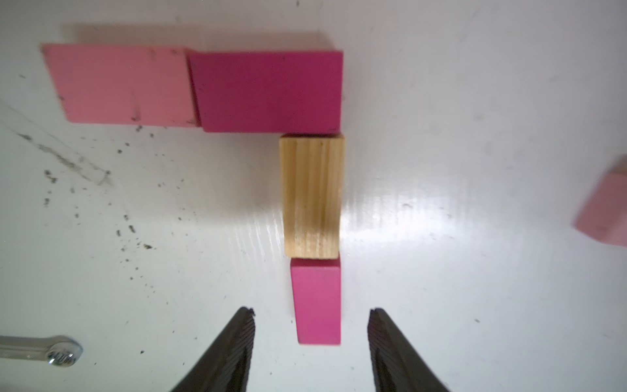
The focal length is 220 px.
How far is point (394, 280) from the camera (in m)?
0.137
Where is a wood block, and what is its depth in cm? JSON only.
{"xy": [312, 157], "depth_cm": 9.7}
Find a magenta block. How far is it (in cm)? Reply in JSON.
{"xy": [316, 286], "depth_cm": 12.5}
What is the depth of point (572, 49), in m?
0.088
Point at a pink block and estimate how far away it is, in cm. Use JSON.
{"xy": [118, 85], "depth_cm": 8.9}
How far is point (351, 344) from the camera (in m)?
0.162
